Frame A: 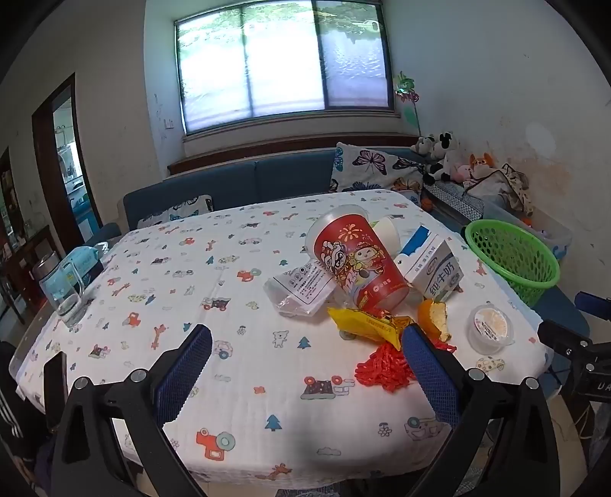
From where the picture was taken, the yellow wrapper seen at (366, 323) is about 8.3 inches away.
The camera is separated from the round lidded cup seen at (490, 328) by 8.4 inches.
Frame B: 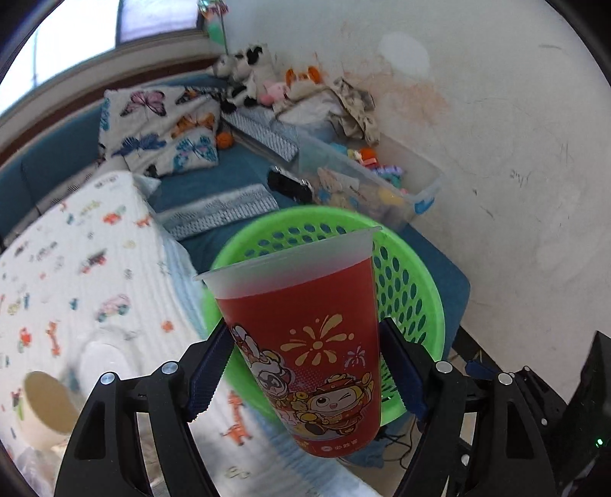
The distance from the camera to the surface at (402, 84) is 22.7 inches.
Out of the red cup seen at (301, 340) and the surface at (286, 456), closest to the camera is the red cup seen at (301, 340).
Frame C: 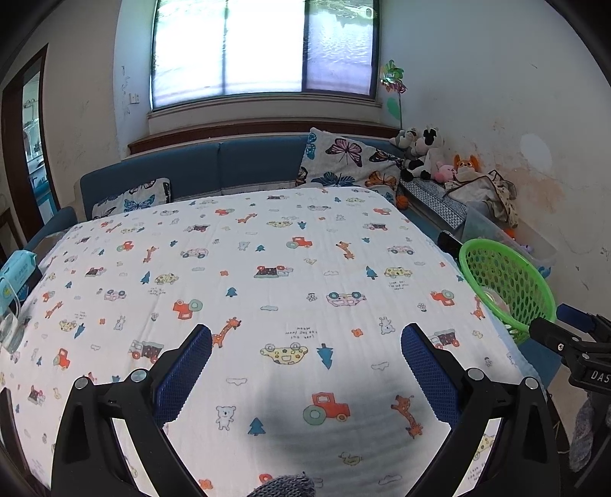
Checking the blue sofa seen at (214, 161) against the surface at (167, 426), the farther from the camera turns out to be the blue sofa seen at (214, 161).
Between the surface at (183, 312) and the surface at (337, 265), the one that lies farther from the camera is the surface at (337, 265).
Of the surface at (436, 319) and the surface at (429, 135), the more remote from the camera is the surface at (429, 135).
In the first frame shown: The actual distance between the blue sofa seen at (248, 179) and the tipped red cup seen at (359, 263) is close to 52.2 inches.
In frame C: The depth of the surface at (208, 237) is 16.8 inches.
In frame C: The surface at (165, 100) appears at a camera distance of 56.3 inches.
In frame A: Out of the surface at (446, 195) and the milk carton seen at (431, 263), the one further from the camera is the surface at (446, 195).
